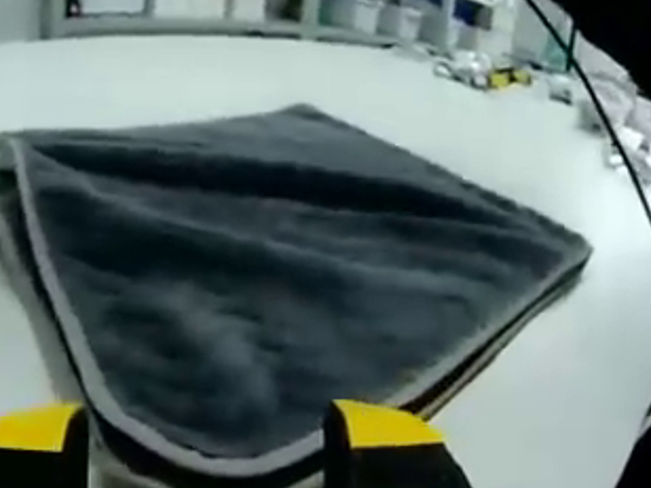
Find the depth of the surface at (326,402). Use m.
It's 0.155 m away.
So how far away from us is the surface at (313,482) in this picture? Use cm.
Around 13.3 cm.
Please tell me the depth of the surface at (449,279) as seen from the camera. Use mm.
About 252 mm.
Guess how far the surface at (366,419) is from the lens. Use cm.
I'd say 10.1 cm.
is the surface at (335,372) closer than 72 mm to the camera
no
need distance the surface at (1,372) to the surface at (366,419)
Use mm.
About 138 mm, straight-line.
